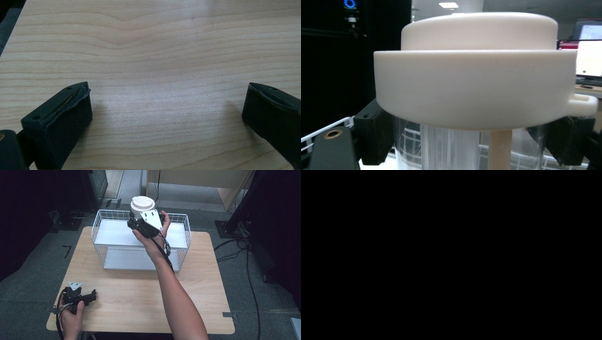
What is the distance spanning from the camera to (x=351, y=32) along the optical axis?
1144 millimetres

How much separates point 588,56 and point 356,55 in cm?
194.8

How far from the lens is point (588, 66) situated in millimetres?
1346

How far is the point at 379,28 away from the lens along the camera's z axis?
126.5 cm

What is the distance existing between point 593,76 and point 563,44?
0.379 meters

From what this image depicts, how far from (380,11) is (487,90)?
4.751 feet

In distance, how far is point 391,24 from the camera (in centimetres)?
125.6

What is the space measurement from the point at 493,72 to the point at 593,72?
1.788m

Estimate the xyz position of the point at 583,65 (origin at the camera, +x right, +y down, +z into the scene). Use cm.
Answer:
(117.7, -17.2, 135.8)

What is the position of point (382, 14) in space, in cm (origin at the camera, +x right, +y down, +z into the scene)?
(-55.7, -57.0, 124.0)

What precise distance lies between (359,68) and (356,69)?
19mm

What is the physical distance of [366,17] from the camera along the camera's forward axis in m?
1.183

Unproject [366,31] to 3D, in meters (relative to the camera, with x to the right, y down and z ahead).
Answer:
(-0.668, -0.419, 1.201)

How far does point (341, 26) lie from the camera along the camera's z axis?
109.3 centimetres

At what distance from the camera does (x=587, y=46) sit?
52.28 inches

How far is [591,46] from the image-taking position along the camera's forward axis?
1.319 m

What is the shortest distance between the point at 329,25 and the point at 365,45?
238mm

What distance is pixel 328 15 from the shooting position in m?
1.012
